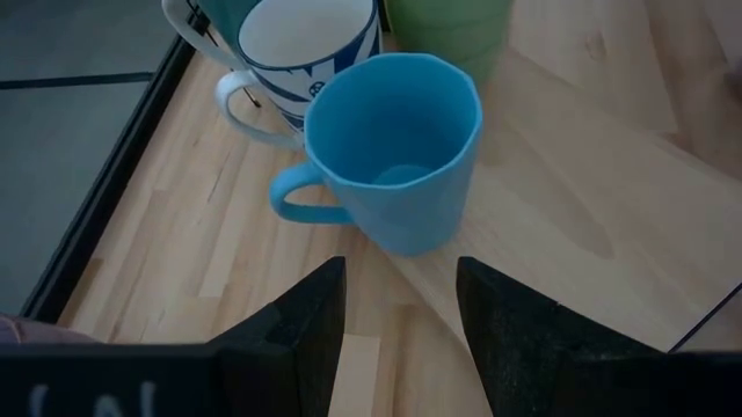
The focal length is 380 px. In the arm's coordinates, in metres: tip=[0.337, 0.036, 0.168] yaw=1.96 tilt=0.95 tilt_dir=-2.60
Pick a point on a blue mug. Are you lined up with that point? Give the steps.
Blue mug: at (395, 151)
Going straight down, the gripper lands at: (441, 379)
Error right in the picture ≈ -0.013 m
Error up in the picture ≈ 0.127 m
Picture right, in the arm's axes = (cos(yaw), sin(yaw)) = (cos(1.96), sin(1.96)) = (-0.379, 0.925)
Picture up, in the arm's axes = (-sin(yaw), cos(yaw)) = (-0.925, -0.379)
Move = error right × picture right + error up × picture up = -0.013 × (-0.379, 0.925) + 0.127 × (-0.925, -0.379) = (-0.113, -0.060) m
New position = tip + move = (0.337, 0.036) + (-0.113, -0.060) = (0.224, -0.024) m
Distance to move = √((-0.113)² + (-0.060)²) = 0.128 m
Lined up (within 0.02 m)? 0.128 ≥ 0.02, so no
